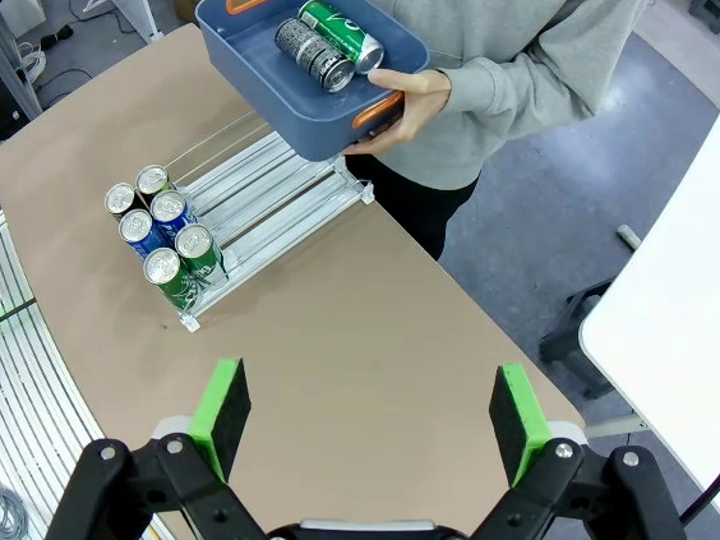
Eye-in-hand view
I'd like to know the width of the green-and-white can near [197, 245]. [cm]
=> 4.7 cm.
